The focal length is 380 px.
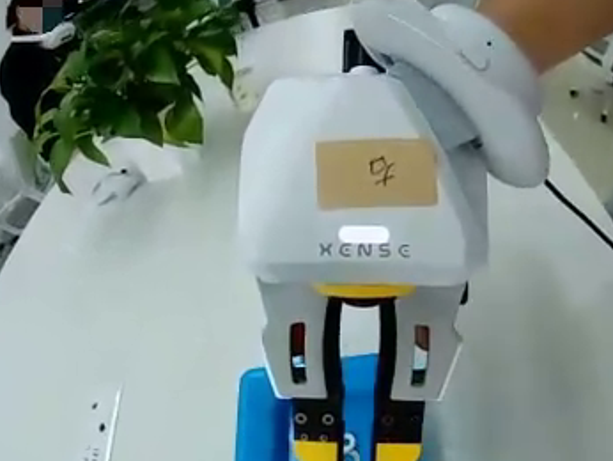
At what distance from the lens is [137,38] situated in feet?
1.50

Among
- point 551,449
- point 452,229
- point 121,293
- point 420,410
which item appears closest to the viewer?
point 452,229

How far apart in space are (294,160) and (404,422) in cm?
12.3

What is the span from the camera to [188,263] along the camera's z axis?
0.46m

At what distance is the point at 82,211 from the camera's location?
0.71 meters

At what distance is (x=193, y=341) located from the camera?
1.216 feet

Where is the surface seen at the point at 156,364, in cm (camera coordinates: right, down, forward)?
(-16.6, 13.6, 36.4)

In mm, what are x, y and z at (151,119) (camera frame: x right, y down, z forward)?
(-222, -166, 491)

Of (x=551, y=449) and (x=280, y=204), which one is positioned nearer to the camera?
(x=280, y=204)

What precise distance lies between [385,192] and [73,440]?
44.8 centimetres

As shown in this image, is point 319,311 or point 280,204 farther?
point 319,311

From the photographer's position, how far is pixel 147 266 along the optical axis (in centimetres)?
48.7

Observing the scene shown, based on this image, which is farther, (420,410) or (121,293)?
(121,293)

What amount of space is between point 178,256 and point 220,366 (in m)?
0.19

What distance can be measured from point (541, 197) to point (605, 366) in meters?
0.22

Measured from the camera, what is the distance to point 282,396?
15.2 cm

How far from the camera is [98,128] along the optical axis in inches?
19.00

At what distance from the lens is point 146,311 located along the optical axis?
1.400ft

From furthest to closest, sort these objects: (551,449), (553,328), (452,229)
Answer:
(553,328) > (551,449) > (452,229)

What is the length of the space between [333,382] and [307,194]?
0.337 ft

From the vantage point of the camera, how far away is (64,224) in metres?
0.70

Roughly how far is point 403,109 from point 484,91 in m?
0.02

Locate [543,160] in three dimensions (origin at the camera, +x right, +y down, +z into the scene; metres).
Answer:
(0.057, -0.020, 0.078)
